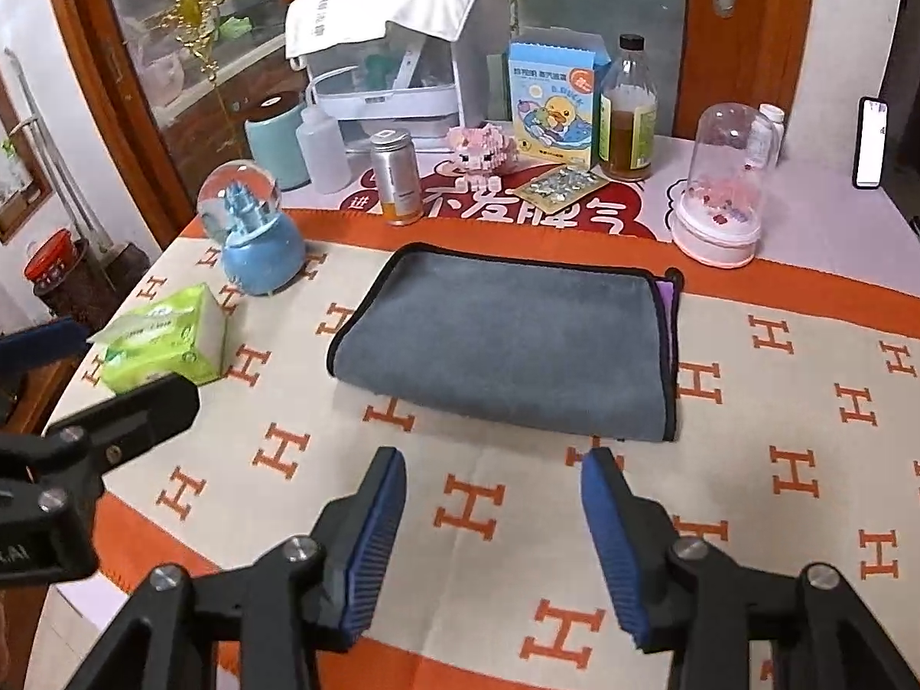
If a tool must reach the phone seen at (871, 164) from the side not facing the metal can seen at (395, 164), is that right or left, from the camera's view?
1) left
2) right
2
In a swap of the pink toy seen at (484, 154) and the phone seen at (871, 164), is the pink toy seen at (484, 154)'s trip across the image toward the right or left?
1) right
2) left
1
